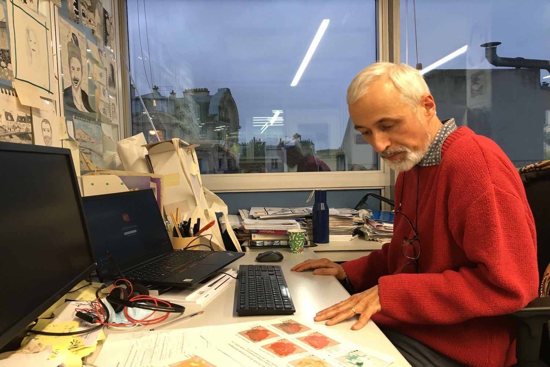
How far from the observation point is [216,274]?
1170mm

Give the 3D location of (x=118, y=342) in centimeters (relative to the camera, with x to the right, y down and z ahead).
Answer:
(-31, 32, 72)

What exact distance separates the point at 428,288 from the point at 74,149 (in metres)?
1.29

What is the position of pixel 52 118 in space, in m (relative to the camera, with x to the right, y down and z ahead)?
(-0.74, -0.22, 1.19)

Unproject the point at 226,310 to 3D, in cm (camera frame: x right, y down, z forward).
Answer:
(-12, 32, 89)

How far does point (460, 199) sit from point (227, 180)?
4.91 feet

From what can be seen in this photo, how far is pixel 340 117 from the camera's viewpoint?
7.58 feet

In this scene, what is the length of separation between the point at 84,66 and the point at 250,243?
1054 mm

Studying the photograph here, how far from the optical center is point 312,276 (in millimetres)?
1191

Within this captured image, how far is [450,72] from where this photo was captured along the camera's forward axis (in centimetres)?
221

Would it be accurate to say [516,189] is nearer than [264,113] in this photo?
Yes

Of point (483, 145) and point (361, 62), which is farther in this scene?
point (361, 62)

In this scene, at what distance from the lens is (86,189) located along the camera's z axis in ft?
3.92

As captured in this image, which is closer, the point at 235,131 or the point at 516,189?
the point at 516,189

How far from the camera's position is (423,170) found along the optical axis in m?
1.13

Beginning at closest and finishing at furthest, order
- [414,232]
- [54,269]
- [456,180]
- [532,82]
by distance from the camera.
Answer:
[54,269] < [456,180] < [414,232] < [532,82]

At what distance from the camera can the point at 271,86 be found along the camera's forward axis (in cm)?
229

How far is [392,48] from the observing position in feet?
7.39

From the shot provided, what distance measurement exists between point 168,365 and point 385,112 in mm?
847

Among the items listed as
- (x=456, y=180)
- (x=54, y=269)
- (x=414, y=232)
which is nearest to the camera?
(x=54, y=269)

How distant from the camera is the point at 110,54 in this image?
191 centimetres

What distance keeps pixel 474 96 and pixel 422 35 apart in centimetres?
50

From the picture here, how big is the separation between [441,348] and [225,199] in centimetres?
153
